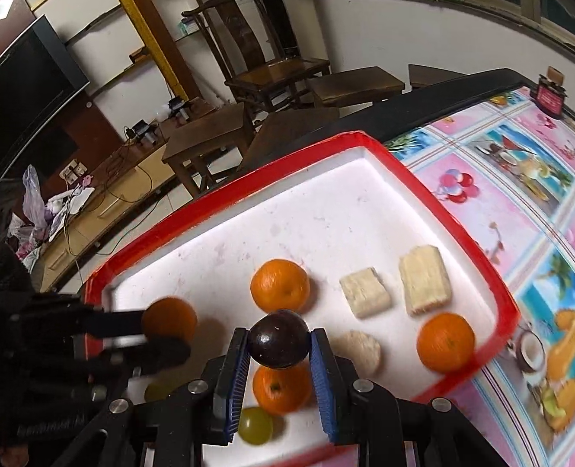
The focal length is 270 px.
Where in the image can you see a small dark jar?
(550, 96)

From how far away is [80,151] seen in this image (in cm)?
141.5

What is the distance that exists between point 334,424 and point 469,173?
0.255 m

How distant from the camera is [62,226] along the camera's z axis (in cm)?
124.8

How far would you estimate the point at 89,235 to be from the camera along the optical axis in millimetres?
1396

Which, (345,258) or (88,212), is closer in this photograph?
(345,258)

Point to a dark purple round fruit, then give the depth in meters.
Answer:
(280, 344), 0.104 meters

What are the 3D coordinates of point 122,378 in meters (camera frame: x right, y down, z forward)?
(-0.077, 0.065, 0.093)

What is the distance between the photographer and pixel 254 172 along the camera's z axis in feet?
0.725

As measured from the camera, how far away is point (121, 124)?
1.503m

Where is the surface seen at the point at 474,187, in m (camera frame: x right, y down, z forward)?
(0.176, -0.050, 0.205)

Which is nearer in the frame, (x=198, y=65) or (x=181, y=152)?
(x=181, y=152)

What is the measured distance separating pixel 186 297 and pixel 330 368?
151mm

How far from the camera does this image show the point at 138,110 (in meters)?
1.509

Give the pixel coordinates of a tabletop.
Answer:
(552, 195)

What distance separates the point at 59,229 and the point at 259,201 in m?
1.745

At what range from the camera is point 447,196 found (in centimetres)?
20.7

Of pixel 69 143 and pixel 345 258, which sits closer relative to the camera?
pixel 345 258

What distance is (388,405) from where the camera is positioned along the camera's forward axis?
0.062m

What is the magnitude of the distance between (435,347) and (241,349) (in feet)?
0.335
